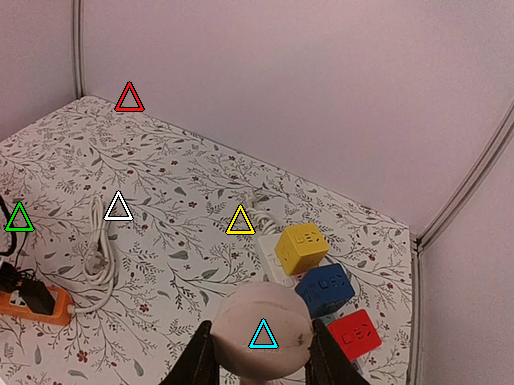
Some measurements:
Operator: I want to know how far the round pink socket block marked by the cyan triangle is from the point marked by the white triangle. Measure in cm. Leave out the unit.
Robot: 49.8
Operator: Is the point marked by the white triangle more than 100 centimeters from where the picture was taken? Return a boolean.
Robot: false
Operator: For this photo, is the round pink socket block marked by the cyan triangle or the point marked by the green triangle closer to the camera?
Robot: round pink socket block marked by the cyan triangle
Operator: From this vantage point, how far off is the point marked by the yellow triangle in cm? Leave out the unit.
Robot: 53.9
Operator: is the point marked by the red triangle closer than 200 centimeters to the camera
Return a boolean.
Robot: true
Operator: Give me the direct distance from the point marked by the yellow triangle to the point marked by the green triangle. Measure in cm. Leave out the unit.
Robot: 46.2
